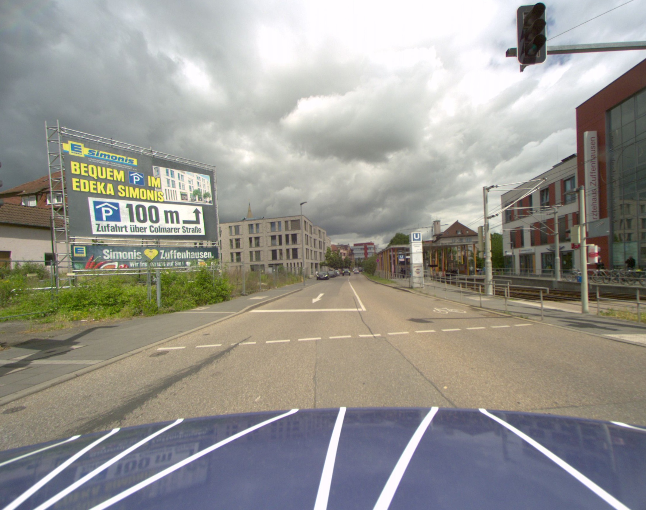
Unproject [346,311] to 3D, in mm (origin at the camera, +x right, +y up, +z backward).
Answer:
(972, -2244, -10625)

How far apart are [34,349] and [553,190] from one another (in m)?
41.4

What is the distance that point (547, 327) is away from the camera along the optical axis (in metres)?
7.14

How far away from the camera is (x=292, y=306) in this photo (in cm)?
1256

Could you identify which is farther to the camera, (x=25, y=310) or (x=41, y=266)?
(x=41, y=266)

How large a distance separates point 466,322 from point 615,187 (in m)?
26.6

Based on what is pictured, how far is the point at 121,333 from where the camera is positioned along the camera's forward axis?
7788mm

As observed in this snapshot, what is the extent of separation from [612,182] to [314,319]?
29.3 m

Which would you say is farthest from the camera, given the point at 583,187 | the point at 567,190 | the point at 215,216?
the point at 567,190

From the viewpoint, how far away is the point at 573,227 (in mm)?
26633

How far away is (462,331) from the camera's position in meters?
7.21

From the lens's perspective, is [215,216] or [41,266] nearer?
[215,216]

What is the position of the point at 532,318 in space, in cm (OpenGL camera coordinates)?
(701, -212, -844)

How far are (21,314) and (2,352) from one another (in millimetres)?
5572

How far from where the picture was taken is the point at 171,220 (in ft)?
47.7

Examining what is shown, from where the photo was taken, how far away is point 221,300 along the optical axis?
523 inches

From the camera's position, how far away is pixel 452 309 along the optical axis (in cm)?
1099

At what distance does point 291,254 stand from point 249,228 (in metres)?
12.9

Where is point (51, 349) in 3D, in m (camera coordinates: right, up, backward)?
(-6.06, -2.15, -6.48)

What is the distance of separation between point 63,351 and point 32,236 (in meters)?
19.9

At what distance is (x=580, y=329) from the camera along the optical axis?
6.72 metres

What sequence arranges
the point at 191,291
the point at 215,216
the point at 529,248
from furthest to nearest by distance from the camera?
1. the point at 529,248
2. the point at 215,216
3. the point at 191,291

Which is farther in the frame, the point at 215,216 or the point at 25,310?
the point at 215,216
